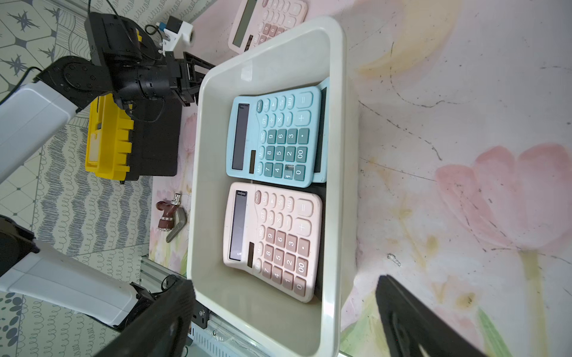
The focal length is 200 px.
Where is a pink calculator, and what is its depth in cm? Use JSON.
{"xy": [273, 218], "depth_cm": 26.7}
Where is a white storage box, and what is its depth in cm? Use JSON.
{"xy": [296, 329], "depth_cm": 20.0}
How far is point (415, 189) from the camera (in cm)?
25.2
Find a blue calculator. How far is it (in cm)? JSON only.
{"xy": [275, 120], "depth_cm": 28.0}
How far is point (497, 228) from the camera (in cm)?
20.8
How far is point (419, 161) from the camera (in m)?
0.252
